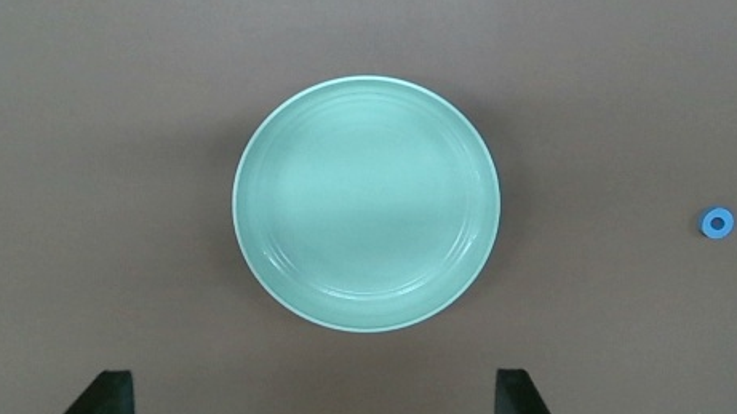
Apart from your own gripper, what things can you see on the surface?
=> I can see a round mint-green plate and a small blue ring-shaped object.
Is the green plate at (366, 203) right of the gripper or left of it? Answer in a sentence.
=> It's right for the green plate at (366, 203).
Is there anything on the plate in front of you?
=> No, it's empty.
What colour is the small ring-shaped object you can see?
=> The small ring-shaped object is blue.
